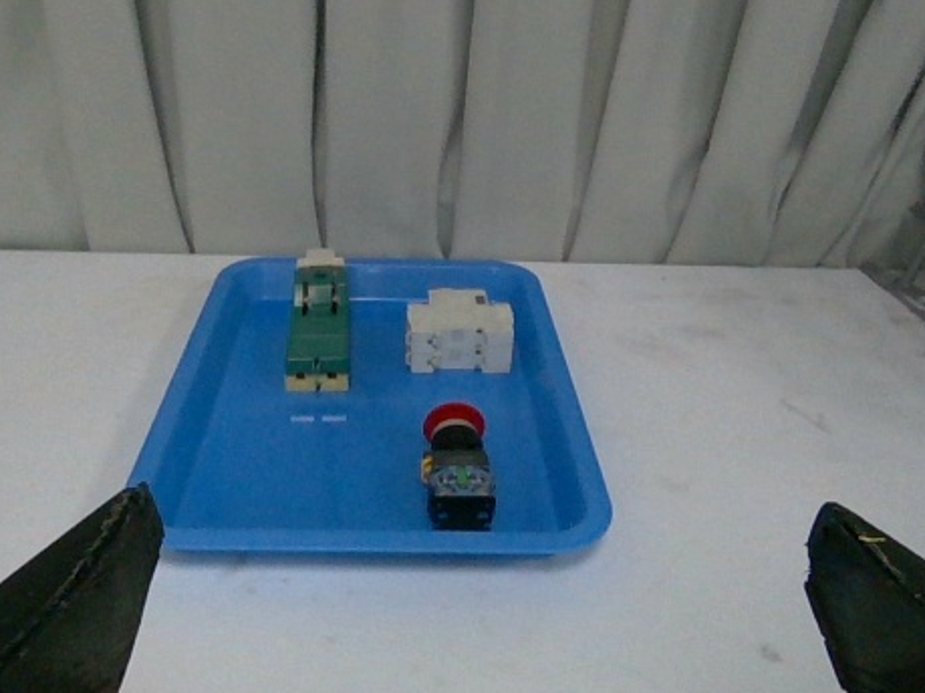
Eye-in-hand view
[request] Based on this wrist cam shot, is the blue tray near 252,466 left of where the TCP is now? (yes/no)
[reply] yes
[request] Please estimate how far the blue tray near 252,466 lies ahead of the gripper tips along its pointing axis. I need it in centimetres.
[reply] About 30.9 cm along the axis.
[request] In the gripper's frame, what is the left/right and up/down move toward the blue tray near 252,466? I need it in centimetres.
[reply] It's 9.8 cm to the left and 25.3 cm down.
